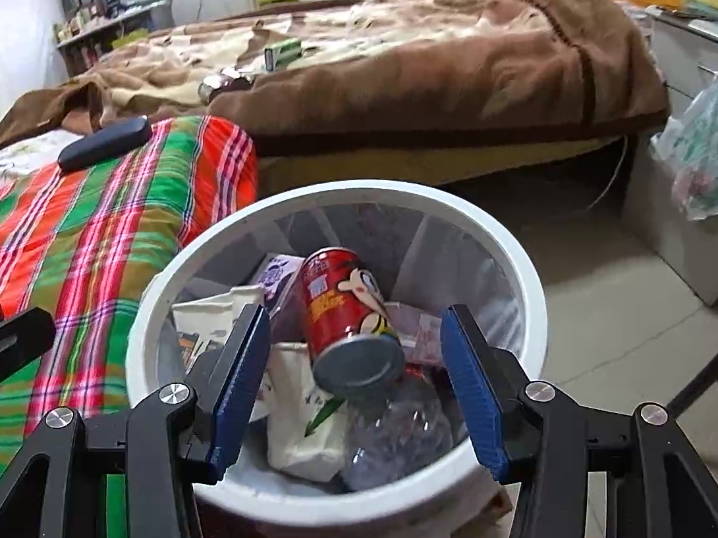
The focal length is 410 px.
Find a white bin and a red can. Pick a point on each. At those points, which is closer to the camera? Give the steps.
White bin: pixel (432, 248), depth ≈ 28.9 cm
Red can: pixel (355, 349), depth ≈ 19.5 cm
Depths: 19.5 < 28.9
Closer: red can
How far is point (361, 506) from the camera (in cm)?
12.4
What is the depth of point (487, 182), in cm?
111.3
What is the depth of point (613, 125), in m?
0.710
